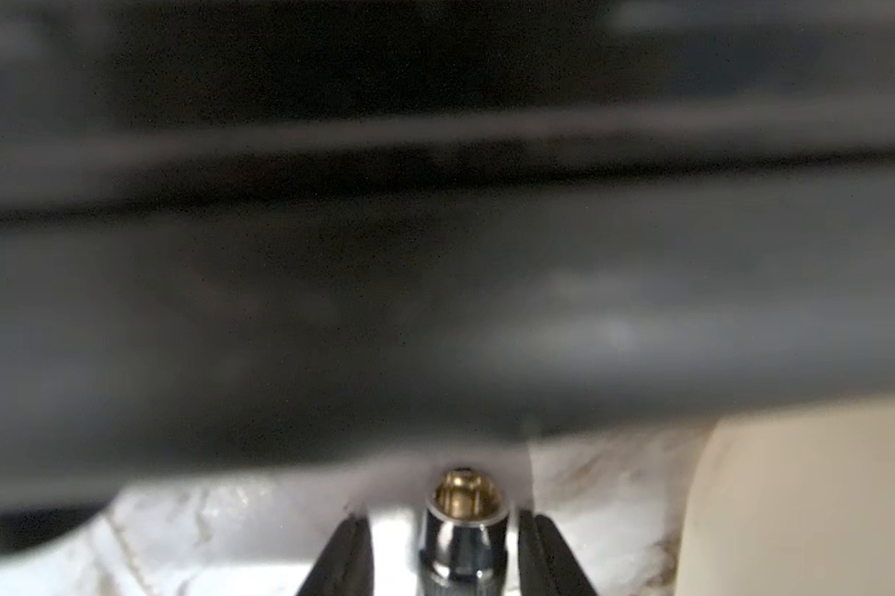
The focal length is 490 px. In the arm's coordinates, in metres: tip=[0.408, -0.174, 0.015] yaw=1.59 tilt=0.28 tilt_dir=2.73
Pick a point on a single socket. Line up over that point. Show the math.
Single socket: pixel (461, 564)
Spot straight below the gripper: (449, 542)
Error right in the picture ~ 0.001 m
Error up in the picture ~ 0.004 m
Picture right, in the arm's axes = (cos(yaw), sin(yaw)) = (cos(1.59), sin(1.59)) = (-0.019, 1.000)
Picture up, in the arm's axes = (-sin(yaw), cos(yaw)) = (-1.000, -0.019)
Move = error right * picture right + error up * picture up = 0.001 * (-0.019, 1.000) + 0.004 * (-1.000, -0.019) = (-0.004, 0.001) m
Goal = tip + move = (0.408, -0.174) + (-0.004, 0.001) = (0.404, -0.173) m
Length of the move = sqrt((-0.004)**2 + 0.001**2) = 0.004 m
Lined up to begin with (within 0.02 m)? 0.004 < 0.02, so yes
